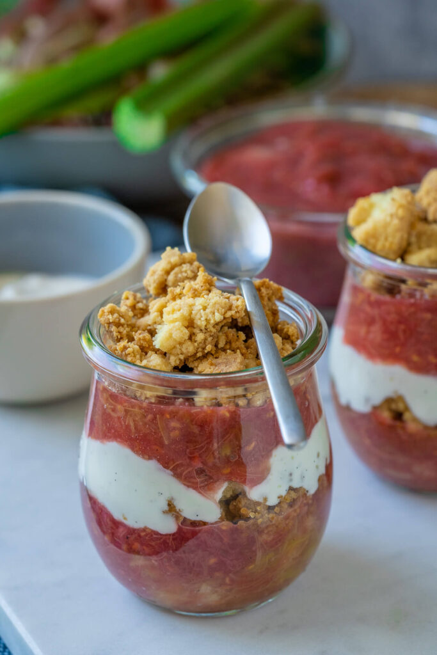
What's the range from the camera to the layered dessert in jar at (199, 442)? Roughly 32.7cm
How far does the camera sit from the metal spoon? Roughly 38.6cm
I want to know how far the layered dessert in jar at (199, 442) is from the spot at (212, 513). Roughly 2.0cm
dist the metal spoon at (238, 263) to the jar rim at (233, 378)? Roughly 7.3cm
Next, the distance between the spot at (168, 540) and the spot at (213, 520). Roughly 1.4cm
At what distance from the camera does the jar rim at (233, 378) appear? Roughly 32.1cm
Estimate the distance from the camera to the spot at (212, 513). Roughly 33.1cm
